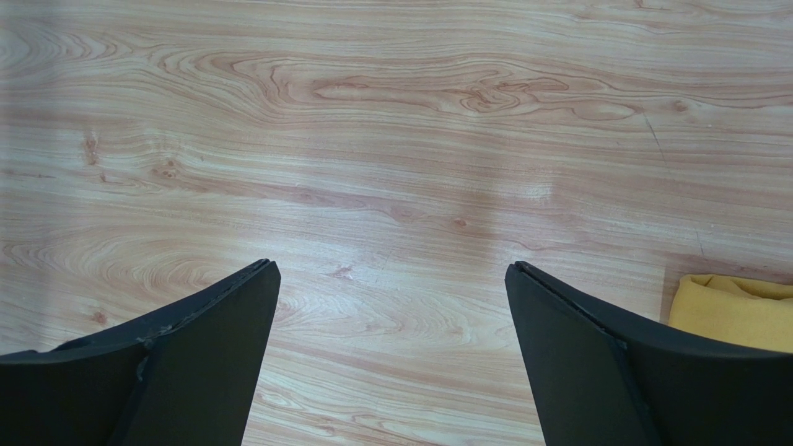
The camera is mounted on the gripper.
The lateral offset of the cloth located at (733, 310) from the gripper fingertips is 0.22 m to the right.
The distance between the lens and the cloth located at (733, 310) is 0.25 m.
